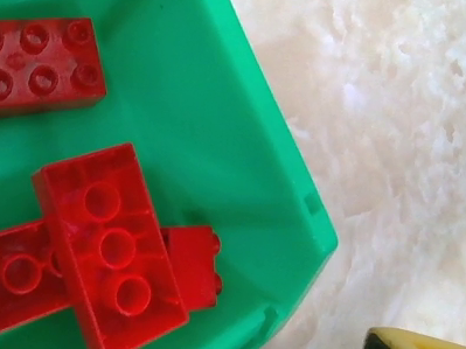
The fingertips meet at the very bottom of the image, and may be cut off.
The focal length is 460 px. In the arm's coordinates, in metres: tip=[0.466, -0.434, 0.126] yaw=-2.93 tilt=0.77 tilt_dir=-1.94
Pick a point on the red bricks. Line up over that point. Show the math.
Red bricks: pixel (112, 252)
Spot straight below the gripper: (86, 315)
Gap right in the picture ≈ 0.006 m
Gap up in the picture ≈ 0.020 m
Picture right, in the arm's axes = (cos(yaw), sin(yaw)) = (cos(-2.93), sin(-2.93)) = (-0.978, -0.210)
Picture up, in the arm's axes = (-sin(yaw), cos(yaw)) = (0.210, -0.978)
Move = gap right * picture right + gap up * picture up = 0.006 * (-0.978, -0.210) + 0.020 * (0.210, -0.978) = (-0.002, -0.021) m
Goal = tip + move = (0.466, -0.434) + (-0.002, -0.021) = (0.464, -0.455) m
Distance to move = sqrt((-0.002)^2 + (-0.021)^2) = 0.021 m
Lined up to begin with (within 0.02 m)? 0.021 >= 0.02, so no
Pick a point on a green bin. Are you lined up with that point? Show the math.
Green bin: pixel (273, 165)
Spot straight below the gripper: (86, 315)
Gap right in the picture ≈ 0.048 m
Gap up in the picture ≈ 0.048 m
Picture right, in the arm's axes = (cos(yaw), sin(yaw)) = (cos(-2.93), sin(-2.93)) = (-0.978, -0.210)
Picture up, in the arm's axes = (-sin(yaw), cos(yaw)) = (0.210, -0.978)
Move = gap right * picture right + gap up * picture up = 0.048 * (-0.978, -0.210) + 0.048 * (0.210, -0.978) = (-0.037, -0.057) m
Goal = tip + move = (0.466, -0.434) + (-0.037, -0.057) = (0.429, -0.491) m
Distance to move = sqrt((-0.037)^2 + (-0.057)^2) = 0.068 m
Lined up (within 0.02 m)? 0.068 >= 0.02, so no
